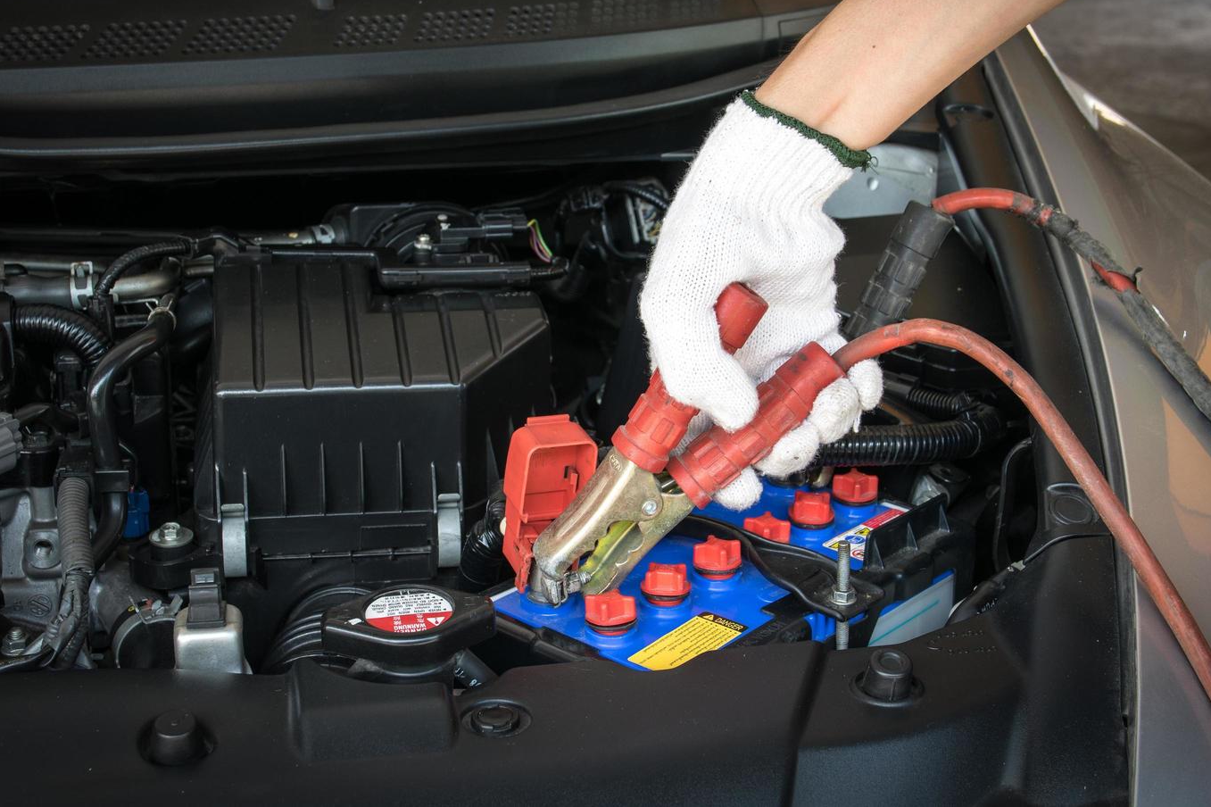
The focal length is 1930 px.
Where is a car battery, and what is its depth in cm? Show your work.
Location: (747, 598)
Endpoints: (505, 619), (968, 541)
Span in pixels = √((968 - 505)² + (619 - 541)²) = 470 px
Actual span ≈ 24.3 cm
Distance from the camera = focal length · actual span / span in pixels = 1930 · 24.3 / 470 = 99.8 cm
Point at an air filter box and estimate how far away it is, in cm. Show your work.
Location: (358, 413)
Endpoints: (199, 474), (549, 343)
Span in pixels = √((549 - 199)² + (474 - 343)²) = 374 px
Actual span ≈ 19.6 cm
Distance from the camera = focal length · actual span / span in pixels = 1930 · 19.6 / 374 = 101.1 cm
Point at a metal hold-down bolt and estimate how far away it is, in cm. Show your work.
Location: (842, 591)
Endpoints: (841, 647), (845, 539)
Span in pixels = √((845 - 841)² + (647 - 539)²) = 108 px
Actual span ≈ 5.5 cm
Distance from the camera = focal length · actual span / span in pixels = 1930 · 5.5 / 108 = 98.3 cm
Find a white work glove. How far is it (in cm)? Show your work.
Location: (770, 258)
Endpoints: (746, 508), (750, 94)
Span in pixels = √((750 - 746)² + (508 - 94)²) = 414 px
Actual span ≈ 19.0 cm
Distance from the camera = focal length · actual span / span in pixels = 1930 · 19.0 / 414 = 88.6 cm
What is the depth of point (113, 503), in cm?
101.7
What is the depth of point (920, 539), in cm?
105.4
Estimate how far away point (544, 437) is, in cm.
96.6
